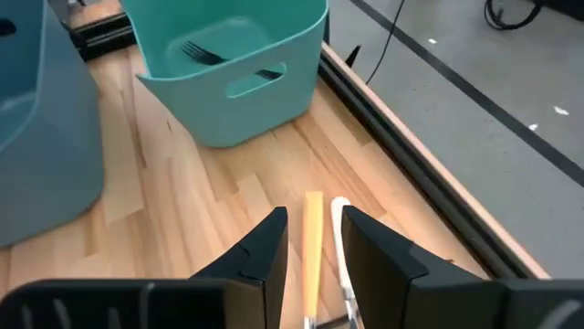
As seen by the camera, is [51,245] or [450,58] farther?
[450,58]

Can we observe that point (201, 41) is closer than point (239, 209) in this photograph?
No

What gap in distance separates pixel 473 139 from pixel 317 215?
130.3 centimetres

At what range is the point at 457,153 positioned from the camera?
1.268 metres

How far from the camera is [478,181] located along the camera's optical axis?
3.905 feet

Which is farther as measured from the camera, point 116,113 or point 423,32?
point 423,32

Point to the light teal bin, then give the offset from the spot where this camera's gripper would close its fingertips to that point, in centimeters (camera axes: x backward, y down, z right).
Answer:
[228, 63], offset (-12.4, -9.9, -5.9)

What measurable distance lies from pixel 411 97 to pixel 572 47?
93.7cm

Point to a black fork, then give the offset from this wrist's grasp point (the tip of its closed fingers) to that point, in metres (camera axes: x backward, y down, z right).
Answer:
[197, 52], offset (-0.323, -0.184, -0.145)

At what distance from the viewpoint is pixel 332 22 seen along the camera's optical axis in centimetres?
188.0

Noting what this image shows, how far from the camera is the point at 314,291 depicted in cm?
24.2

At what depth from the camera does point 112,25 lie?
47.5 cm

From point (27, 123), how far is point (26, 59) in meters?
0.251

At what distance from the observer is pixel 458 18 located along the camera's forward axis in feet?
5.827

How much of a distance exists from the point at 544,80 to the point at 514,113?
0.983 ft

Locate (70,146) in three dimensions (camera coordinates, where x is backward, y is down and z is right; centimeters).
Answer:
(-26.3, -1.7, -19.6)

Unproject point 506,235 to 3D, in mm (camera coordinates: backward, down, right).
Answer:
(-247, 59, 183)

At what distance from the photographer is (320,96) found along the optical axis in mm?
368

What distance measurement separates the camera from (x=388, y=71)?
1584 millimetres
